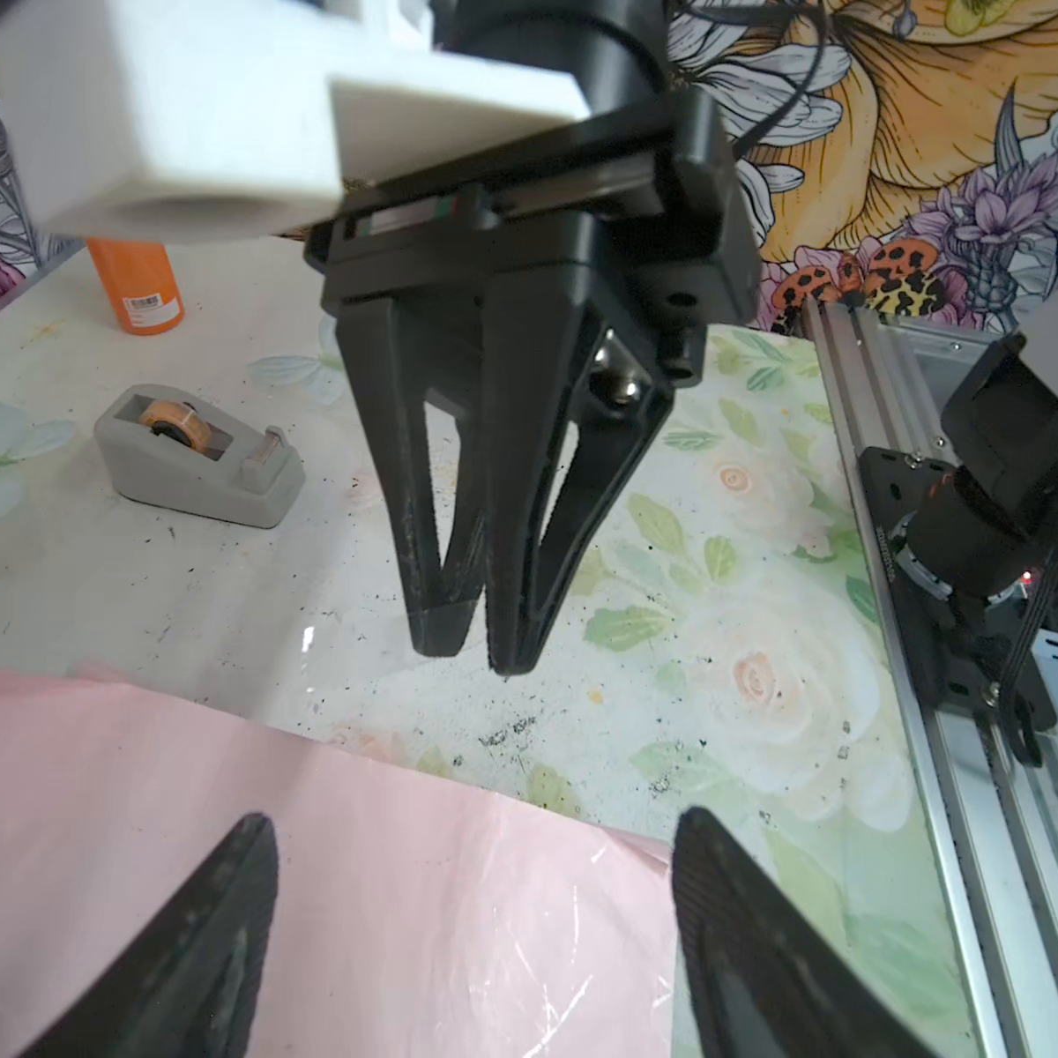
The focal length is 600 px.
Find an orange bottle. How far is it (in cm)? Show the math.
Location: (137, 277)
Edges: (106, 293), (170, 267)
Span in pixels = sqrt((170 - 106)^2 + (293 - 267)^2) = 69 px
Physical span: about 5.2 cm
Distance from the camera = focal length * physical span / span in pixels = 600 * 5.2 / 69 = 45.2 cm
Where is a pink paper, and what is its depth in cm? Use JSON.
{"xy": [473, 927], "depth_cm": 19.0}
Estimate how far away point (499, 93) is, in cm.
10.1
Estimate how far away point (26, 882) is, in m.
0.192
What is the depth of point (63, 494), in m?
0.392
